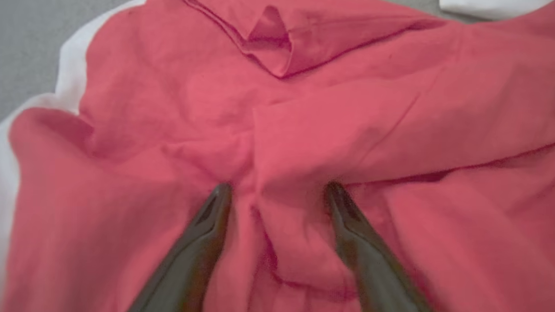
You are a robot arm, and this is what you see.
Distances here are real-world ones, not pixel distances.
Distance, point 15,103 to point 424,177? A rough figure will do. Use a full sentence. Answer: The distance of point 15,103 from point 424,177 is about 21 centimeters.
how far away is point 468,9 from the camera in this shot
A rough figure will do. Use a full sentence. Answer: In this image, the depth of point 468,9 is roughly 14 centimeters.
what depth is point 376,52 at
A rough figure will do. Use a full sentence. Answer: From where the picture was taken, point 376,52 is about 12 centimeters away.
Depth reading at point 281,250? A rough figure will do. Use a full sentence. Answer: Seen from the camera, point 281,250 lies at a depth of 8 centimeters.
